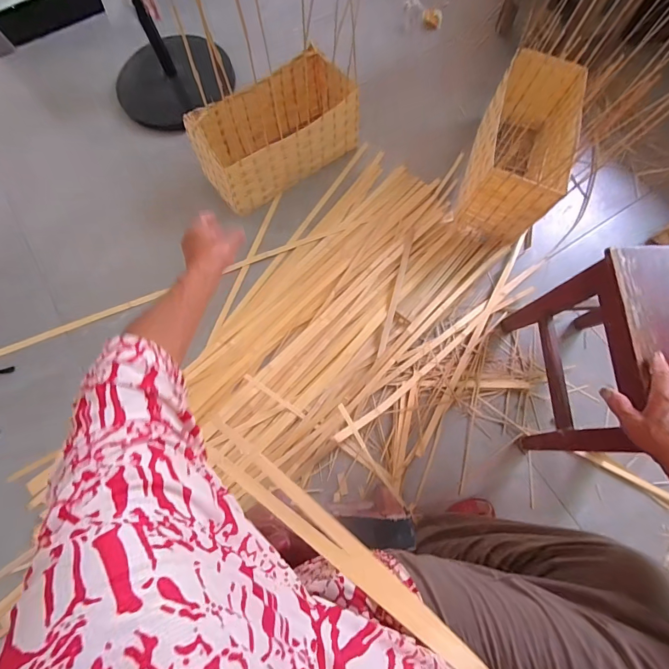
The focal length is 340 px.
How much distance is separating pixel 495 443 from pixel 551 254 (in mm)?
556

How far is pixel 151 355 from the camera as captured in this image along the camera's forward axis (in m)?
0.305

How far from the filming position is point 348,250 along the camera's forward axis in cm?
94.5

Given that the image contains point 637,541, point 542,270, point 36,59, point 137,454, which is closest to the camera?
point 137,454

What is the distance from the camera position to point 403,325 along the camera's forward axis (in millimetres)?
864

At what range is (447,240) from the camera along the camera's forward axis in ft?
3.066

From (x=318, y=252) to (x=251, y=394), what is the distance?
422mm

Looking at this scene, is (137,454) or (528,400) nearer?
(137,454)

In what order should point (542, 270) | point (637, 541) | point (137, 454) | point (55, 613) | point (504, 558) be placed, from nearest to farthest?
point (55, 613), point (137, 454), point (504, 558), point (637, 541), point (542, 270)

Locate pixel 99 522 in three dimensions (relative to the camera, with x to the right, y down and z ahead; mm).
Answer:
(-121, 97, 176)

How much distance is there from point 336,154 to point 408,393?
723 mm

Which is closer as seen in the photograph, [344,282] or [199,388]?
[199,388]

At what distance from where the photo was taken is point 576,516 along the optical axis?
78.8 cm

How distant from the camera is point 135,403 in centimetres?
27.0

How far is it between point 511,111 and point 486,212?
1.431 ft

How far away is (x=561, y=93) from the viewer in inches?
37.84

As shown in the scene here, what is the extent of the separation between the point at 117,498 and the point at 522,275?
984 millimetres

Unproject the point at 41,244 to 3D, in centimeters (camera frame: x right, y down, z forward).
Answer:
(-83.6, -25.7, 97.7)

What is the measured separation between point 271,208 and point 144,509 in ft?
3.105

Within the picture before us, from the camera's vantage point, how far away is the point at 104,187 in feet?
3.379

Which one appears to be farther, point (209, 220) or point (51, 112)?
point (51, 112)

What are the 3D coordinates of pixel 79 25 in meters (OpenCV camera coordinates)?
(-0.909, -1.104, 1.225)

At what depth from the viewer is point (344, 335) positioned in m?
0.846
